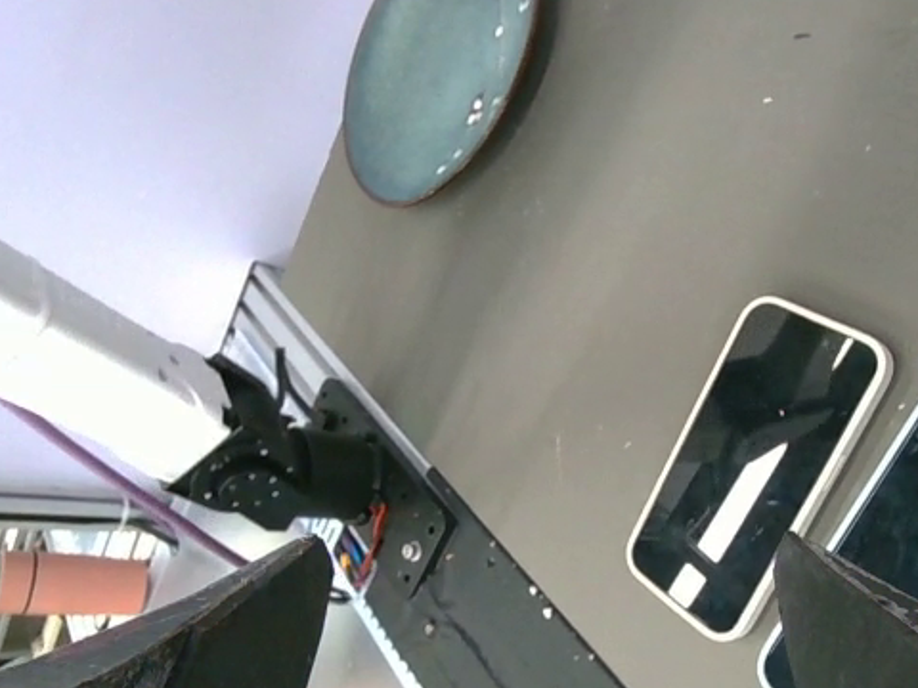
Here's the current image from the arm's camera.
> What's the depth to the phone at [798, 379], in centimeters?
Approximately 33.0 centimeters.
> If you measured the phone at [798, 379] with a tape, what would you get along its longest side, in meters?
Approximately 0.151 meters.
